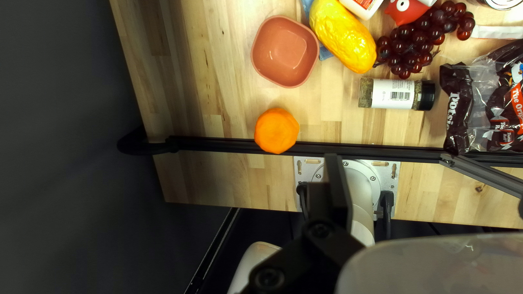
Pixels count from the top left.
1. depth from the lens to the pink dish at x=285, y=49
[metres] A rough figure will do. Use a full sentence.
The camera is separated from the pink dish at x=285, y=49 by 0.50 metres.
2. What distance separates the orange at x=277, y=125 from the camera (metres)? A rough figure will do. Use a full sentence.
From where the picture was taken, the orange at x=277, y=125 is about 0.52 metres away.
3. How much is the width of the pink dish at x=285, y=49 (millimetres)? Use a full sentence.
Measured across, the pink dish at x=285, y=49 comes to 96 millimetres.
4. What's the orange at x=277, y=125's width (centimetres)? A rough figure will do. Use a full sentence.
Measured across, the orange at x=277, y=125 comes to 7 centimetres.
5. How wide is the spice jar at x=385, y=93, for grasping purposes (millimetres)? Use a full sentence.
The true width of the spice jar at x=385, y=93 is 41 millimetres.
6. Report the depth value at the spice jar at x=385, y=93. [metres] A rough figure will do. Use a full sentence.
The spice jar at x=385, y=93 has a depth from the camera of 0.47 metres.
